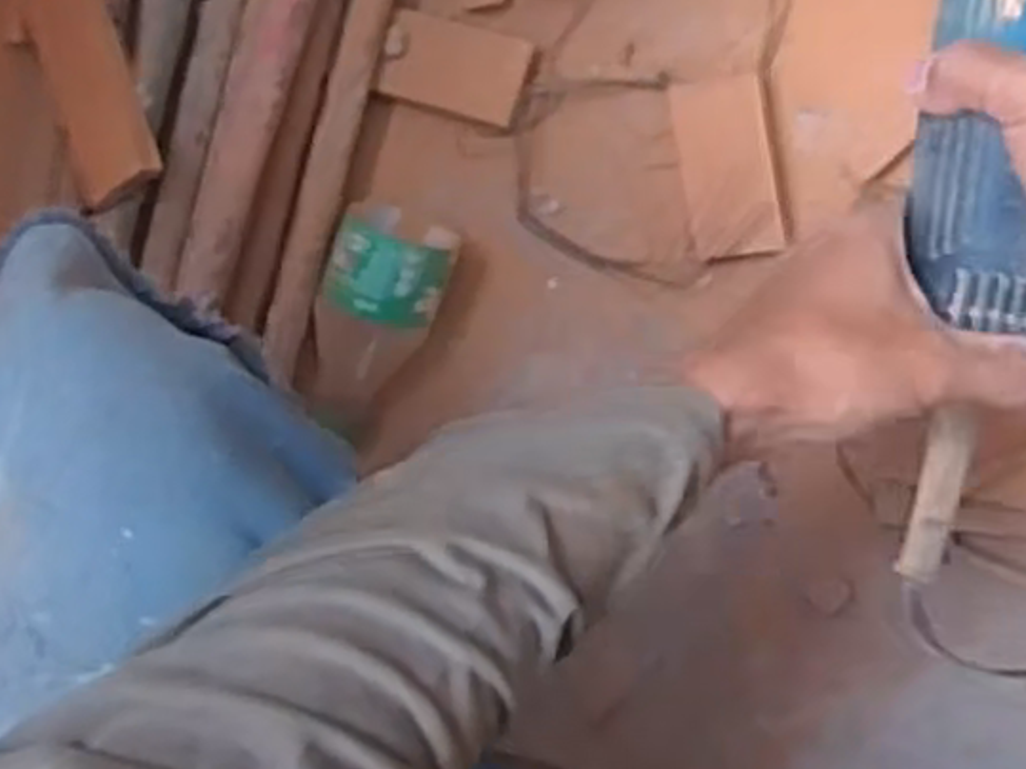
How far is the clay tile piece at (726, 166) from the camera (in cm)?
70.5
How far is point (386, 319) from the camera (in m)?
0.685
